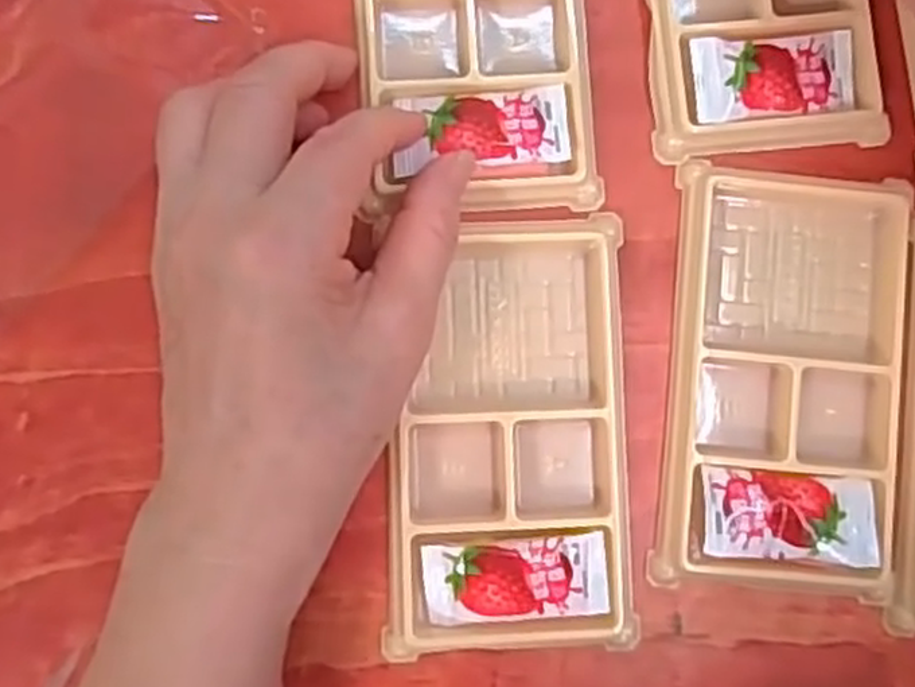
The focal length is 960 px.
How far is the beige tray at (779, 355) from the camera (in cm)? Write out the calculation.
Edge pixels: (807, 176), (773, 586)
True size ≈ 13.4 cm
Apparent size = sqrt((807 - 773)^2 + (586 - 176)^2) = 411 px
Depth = focal length * true size / apparent size = 960 * 13.4 / 411 = 31.3 cm
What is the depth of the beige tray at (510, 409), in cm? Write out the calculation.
Edge pixels: (493, 221), (510, 649)
True size ≈ 13.7 cm
Apparent size = sqrt((510 - 493)^2 + (649 - 221)^2) = 428 px
Depth = focal length * true size / apparent size = 960 * 13.7 / 428 = 30.7 cm
